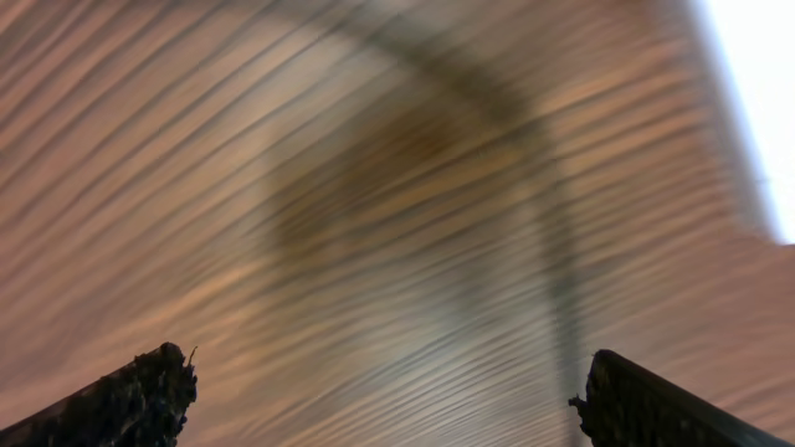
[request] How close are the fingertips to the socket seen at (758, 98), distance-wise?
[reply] 14.1cm
